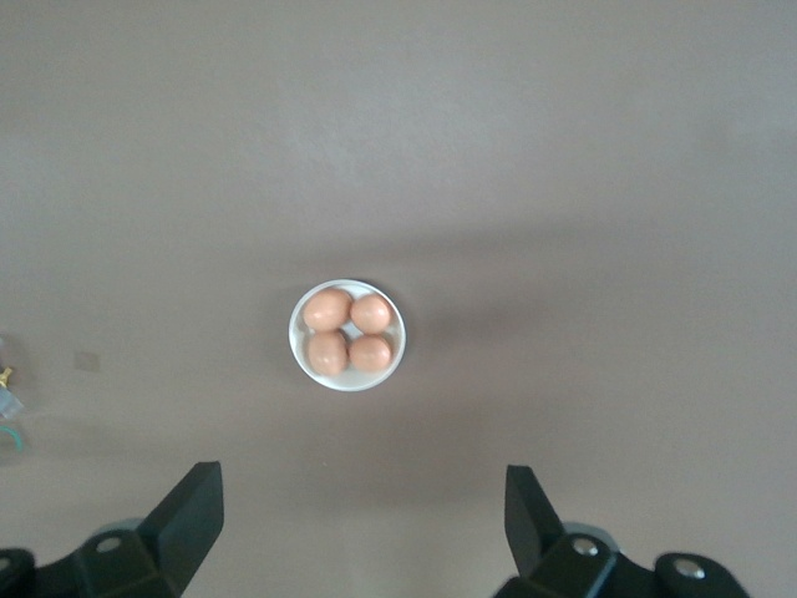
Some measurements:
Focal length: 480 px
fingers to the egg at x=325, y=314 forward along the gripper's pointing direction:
328 mm
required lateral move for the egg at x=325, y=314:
Left
